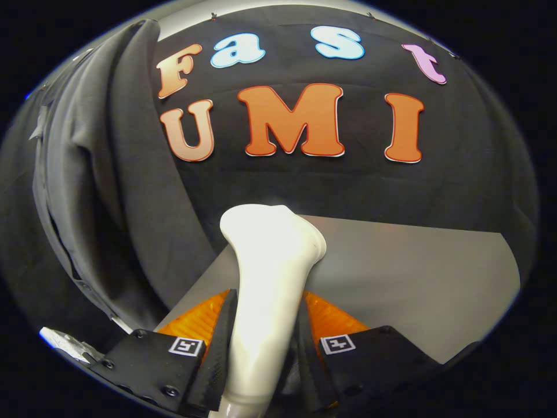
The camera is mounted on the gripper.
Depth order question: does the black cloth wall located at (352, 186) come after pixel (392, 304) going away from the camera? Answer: Yes
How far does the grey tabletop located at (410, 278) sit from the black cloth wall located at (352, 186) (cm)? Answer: 66.0
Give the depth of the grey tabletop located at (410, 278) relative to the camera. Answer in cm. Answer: 18.1
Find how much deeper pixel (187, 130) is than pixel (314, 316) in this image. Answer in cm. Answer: 67.7
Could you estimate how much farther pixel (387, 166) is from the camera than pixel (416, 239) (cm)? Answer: 45.1
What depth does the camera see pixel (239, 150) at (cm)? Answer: 78.8
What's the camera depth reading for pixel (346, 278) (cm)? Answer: 20.0
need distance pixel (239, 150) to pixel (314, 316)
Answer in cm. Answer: 80.7
